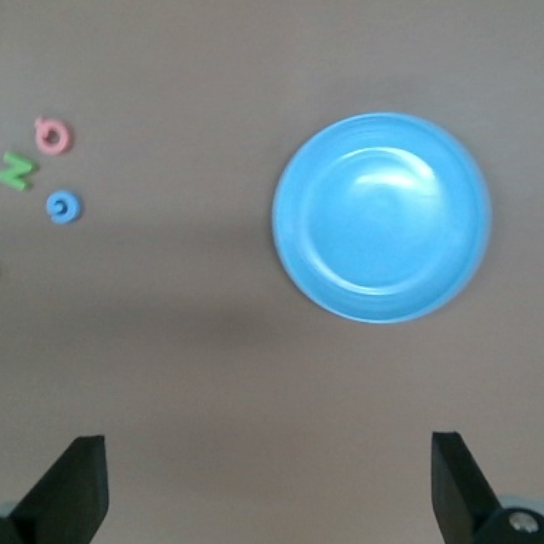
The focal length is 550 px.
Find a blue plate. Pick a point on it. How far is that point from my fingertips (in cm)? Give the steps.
Where the fingertips would meet: at (269, 443), depth: about 16.4 cm
Blue plate: at (382, 212), depth: about 53.3 cm
Ahead = object depth - fingertip depth = 53.3 - 16.4 = 36.9 cm
Right of the fingertips: about 8.5 cm
Down from the fingertips: about -8.9 cm
Straight-line distance = sqrt(ahead^2 + right^2 + down^2) = sqrt(36.9^2 + 8.5^2 + (-8.9)^2) = 38.9 cm
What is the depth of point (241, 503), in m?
0.58
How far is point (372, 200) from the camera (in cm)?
53.2
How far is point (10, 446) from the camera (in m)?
0.60
